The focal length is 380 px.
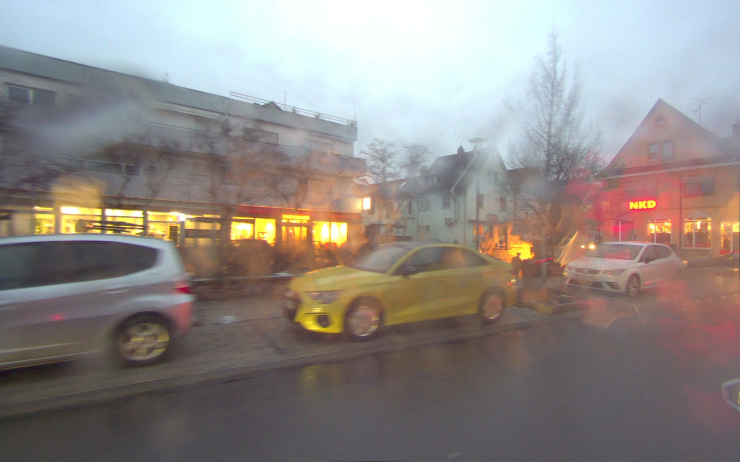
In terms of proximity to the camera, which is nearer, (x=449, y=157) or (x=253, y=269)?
(x=253, y=269)

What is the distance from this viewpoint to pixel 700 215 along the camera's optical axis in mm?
30104

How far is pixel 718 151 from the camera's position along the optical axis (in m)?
29.3

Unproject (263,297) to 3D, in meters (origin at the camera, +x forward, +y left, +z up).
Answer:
(9.03, 2.60, -1.47)

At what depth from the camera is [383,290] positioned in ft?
19.0

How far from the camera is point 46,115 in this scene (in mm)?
18416

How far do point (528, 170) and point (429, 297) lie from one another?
5.23 m

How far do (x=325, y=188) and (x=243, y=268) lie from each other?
58.1ft

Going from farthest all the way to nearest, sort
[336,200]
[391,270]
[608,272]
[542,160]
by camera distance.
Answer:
1. [336,200]
2. [608,272]
3. [542,160]
4. [391,270]

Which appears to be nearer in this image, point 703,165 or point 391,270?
point 391,270

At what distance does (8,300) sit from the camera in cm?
379

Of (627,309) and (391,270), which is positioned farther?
(627,309)

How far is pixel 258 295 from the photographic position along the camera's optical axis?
356 inches

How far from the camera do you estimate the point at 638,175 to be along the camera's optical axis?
3358 cm

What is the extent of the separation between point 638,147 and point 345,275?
3761cm

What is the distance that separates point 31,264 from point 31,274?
0.34 ft

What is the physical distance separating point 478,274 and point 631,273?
20.9 ft

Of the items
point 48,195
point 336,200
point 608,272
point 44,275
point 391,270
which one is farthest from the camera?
point 336,200

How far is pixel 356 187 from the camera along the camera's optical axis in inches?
2071

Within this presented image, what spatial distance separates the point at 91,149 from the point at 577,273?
24040mm

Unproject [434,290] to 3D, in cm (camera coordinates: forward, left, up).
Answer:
(627, -102, -90)

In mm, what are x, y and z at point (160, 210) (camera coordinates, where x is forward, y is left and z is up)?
(22713, 12681, 1352)

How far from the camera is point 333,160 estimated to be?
27.8m
